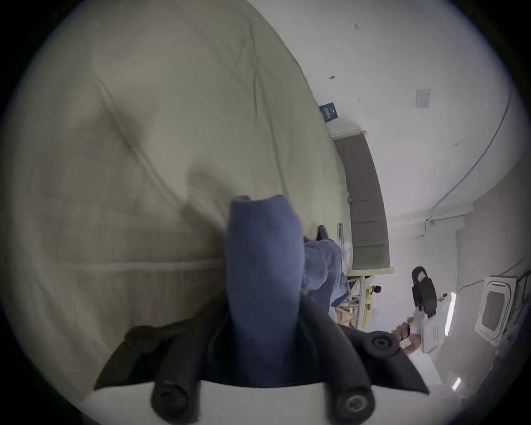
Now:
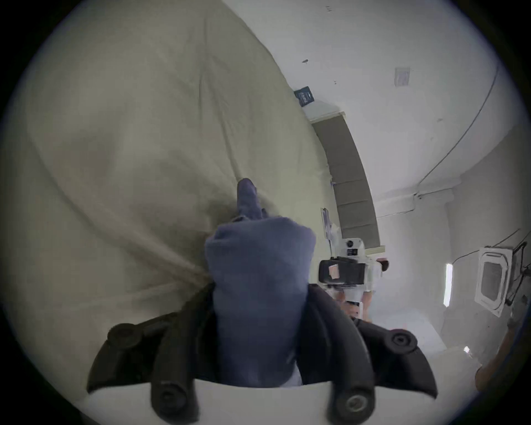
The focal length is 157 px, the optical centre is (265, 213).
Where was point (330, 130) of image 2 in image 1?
[350, 148]
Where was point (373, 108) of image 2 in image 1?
[393, 129]
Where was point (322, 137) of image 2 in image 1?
[343, 154]
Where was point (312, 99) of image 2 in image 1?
[335, 115]
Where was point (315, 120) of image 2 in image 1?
[337, 137]
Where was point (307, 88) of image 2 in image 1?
[332, 104]
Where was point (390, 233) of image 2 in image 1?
[399, 257]
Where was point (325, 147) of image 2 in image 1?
[344, 164]
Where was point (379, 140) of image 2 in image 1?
[397, 162]
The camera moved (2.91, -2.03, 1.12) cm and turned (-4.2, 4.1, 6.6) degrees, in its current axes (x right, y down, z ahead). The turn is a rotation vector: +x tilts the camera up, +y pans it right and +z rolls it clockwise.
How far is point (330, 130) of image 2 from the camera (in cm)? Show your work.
Match in image 1: (350, 148)
Lens distortion: too large to triangulate
Estimated depth ≈ 113.0 cm
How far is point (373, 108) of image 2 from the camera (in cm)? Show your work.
Match in image 1: (393, 129)
Lens distortion: too large to triangulate
Estimated depth ≈ 104.1 cm
